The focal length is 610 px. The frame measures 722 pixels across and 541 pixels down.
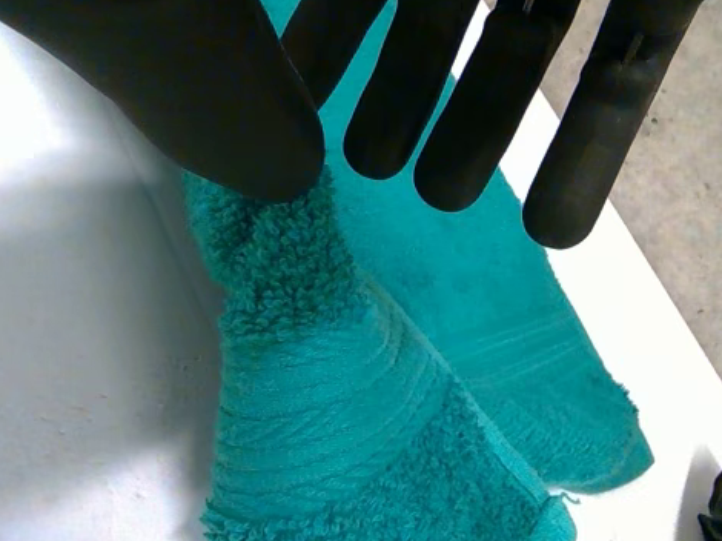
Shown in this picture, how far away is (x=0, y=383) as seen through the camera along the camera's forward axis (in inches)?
5.08

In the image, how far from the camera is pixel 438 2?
12.7 cm

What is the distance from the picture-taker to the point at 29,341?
0.450ft

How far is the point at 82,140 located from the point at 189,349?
0.068 m

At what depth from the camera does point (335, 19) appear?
0.127 m

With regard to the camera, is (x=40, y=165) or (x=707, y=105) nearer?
(x=40, y=165)

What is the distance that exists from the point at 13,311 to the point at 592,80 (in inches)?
5.26

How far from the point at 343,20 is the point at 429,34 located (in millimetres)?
19

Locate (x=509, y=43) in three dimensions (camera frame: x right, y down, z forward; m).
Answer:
(0.032, -0.048, 0.125)

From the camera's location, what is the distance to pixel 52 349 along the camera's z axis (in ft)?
0.460

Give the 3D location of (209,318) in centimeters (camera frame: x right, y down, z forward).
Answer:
(-4.3, 1.4, 17.4)

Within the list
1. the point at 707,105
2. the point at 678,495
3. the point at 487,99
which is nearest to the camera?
the point at 487,99

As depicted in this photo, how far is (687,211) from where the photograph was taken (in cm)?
58.8

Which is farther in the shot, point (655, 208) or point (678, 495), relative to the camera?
point (655, 208)

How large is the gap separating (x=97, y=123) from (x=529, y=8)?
12.7cm

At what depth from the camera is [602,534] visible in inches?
10.97

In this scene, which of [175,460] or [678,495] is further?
[678,495]

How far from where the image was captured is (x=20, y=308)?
139 millimetres

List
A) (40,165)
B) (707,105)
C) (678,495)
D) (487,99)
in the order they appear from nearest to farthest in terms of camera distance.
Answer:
(487,99), (40,165), (678,495), (707,105)

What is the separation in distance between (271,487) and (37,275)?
74 millimetres

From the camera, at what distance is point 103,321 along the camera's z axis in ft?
0.498

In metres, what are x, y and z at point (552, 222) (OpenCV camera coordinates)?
(0.038, -0.010, 0.119)

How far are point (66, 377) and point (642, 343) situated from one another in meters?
0.424
